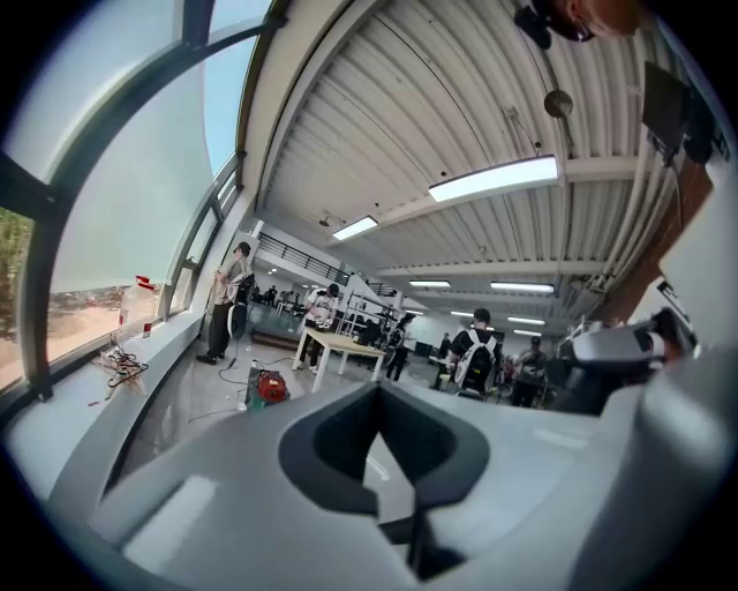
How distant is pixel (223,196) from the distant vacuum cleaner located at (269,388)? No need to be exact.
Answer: 2.7 m.
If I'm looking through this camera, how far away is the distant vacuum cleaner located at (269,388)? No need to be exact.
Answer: 1.1 m.
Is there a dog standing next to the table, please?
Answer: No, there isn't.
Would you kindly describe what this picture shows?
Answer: It is a fisheye view, past dark gripper jaws, of a large indoor space with windows on the left, a light-coloured table, a red machine on the floor and several people standing around.
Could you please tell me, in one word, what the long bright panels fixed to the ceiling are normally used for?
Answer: Lighting
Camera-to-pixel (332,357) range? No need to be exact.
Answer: 4.1 m.
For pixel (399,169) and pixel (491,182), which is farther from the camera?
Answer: Pixel (399,169).
